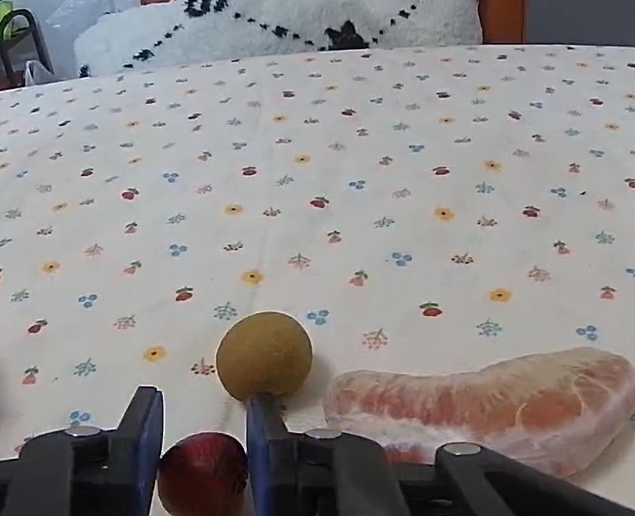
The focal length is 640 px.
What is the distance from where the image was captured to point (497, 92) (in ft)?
1.123

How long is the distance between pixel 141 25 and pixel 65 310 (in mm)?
537

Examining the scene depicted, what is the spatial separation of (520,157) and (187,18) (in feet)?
1.632

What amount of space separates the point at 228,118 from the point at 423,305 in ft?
0.580

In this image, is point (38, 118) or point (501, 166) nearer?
point (501, 166)

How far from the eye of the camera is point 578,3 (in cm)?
161.6

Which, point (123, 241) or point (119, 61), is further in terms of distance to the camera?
point (119, 61)

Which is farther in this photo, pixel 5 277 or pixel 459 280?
pixel 5 277

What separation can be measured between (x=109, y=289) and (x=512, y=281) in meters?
0.148

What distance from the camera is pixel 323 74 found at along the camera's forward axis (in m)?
0.384

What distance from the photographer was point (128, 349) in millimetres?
208

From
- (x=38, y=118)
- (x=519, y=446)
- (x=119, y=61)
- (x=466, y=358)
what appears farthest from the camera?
(x=119, y=61)

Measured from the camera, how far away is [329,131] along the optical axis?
322 millimetres

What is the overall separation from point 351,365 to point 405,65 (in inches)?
9.73

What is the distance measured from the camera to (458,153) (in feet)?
0.944

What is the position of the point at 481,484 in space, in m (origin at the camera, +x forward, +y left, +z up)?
(0.083, -0.023, -0.031)

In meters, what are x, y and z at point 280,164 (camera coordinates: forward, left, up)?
(0.297, 0.017, 0.043)

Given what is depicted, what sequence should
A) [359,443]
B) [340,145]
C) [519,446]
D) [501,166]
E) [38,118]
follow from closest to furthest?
1. [359,443]
2. [519,446]
3. [501,166]
4. [340,145]
5. [38,118]

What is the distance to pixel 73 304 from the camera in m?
0.230

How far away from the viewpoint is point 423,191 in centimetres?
26.7

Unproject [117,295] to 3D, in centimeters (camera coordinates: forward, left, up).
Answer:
(23.1, 7.4, -1.4)

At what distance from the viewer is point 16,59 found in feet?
5.693

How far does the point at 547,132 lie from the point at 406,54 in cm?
13.3
